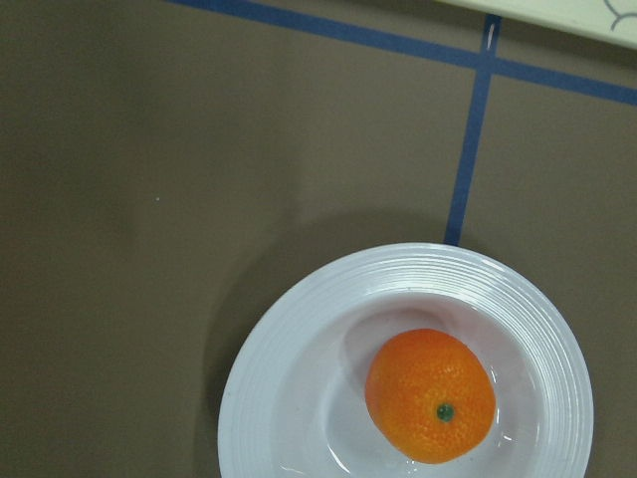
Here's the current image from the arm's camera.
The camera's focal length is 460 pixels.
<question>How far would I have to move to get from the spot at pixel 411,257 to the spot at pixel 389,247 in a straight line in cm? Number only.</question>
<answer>1.4</answer>
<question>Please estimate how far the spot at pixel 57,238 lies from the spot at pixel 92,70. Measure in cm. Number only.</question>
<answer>9.9</answer>
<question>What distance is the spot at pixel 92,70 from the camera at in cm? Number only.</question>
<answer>26.4</answer>
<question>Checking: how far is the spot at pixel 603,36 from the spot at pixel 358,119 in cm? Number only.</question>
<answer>16.2</answer>
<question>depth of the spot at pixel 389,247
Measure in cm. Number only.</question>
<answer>25.6</answer>
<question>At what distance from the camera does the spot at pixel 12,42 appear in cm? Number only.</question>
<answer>25.9</answer>
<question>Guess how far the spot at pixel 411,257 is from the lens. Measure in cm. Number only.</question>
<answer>25.8</answer>
